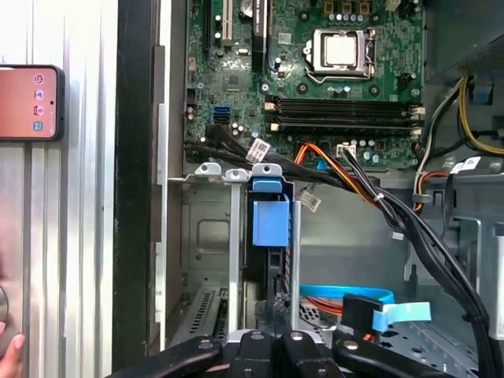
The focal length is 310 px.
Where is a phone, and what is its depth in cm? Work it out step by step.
Location: (32, 90)
Endpoints: (32, 65), (32, 140)
Apparent span = 140 − 65 = 75 px
Physical span ≈ 7.8 cm
Distance = focal length × physical span / apparent span = 310 × 7.8 / 75 = 32.2 cm
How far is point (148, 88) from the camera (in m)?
0.163
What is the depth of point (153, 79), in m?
0.167
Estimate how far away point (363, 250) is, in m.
0.341
